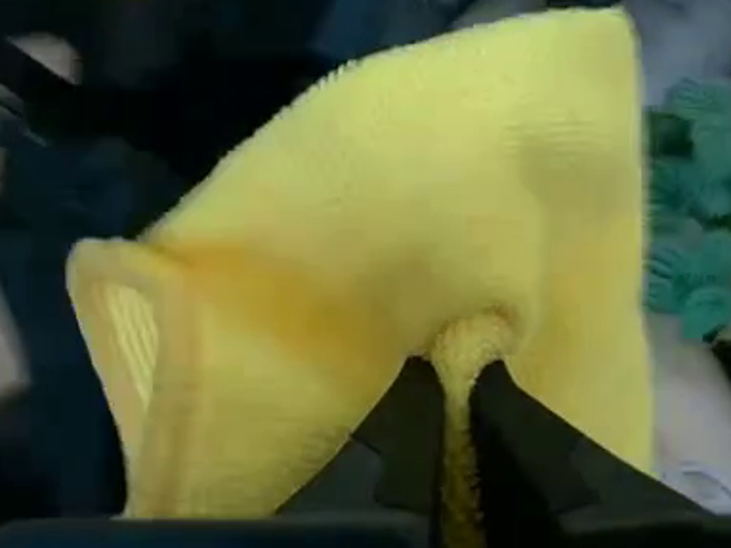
From the viewpoint of this photo, the point at (699, 142) is 48.4 centimeters away.
In terms of distance to the camera, between the point at (701, 400) and the point at (121, 44) the larger belongs to the point at (701, 400).
The depth of the point at (83, 417) is 13.6 centimeters.
A string stretched from the point at (83, 417) to the point at (268, 335) would measure 5.8 centimeters.
The z-distance from the camera to the point at (684, 262) is 47.2 centimeters.
The distance from the camera to the point at (590, 241) is 10.7 centimeters.
The point at (121, 44) and the point at (684, 262) are 45.5 centimeters apart.
The photo places the point at (268, 335) at a depth of 10.5 centimeters.
